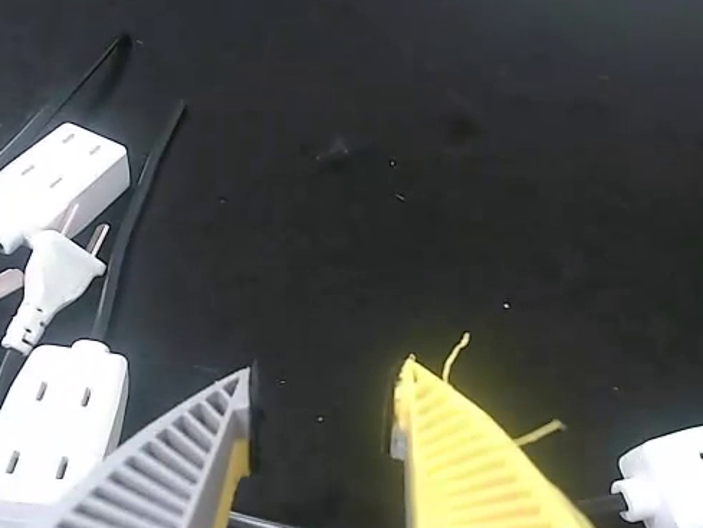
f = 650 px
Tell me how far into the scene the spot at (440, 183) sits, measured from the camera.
It's roughly 281mm from the lens.
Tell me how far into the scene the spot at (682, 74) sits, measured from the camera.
It's roughly 358mm from the lens.
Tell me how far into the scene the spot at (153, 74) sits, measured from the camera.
It's roughly 299mm from the lens.
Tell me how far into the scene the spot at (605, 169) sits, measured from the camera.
It's roughly 301mm from the lens.
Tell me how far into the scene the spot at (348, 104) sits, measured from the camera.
It's roughly 306mm from the lens.
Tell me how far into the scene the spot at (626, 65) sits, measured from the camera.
It's roughly 356mm from the lens.
